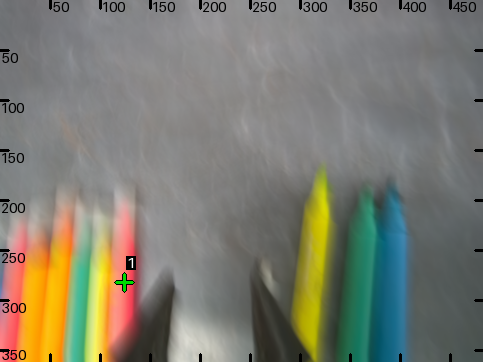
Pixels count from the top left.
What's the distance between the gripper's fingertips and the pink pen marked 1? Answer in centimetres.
7.7 cm

